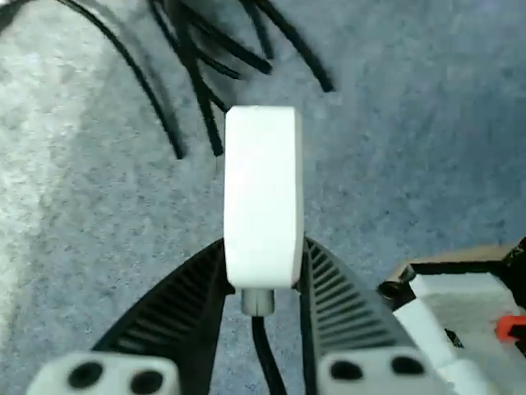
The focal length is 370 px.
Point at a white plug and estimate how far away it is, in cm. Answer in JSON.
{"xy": [261, 189], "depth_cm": 10.6}
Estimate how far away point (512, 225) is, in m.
0.223
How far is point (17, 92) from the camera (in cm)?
18.7
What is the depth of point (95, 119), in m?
0.193
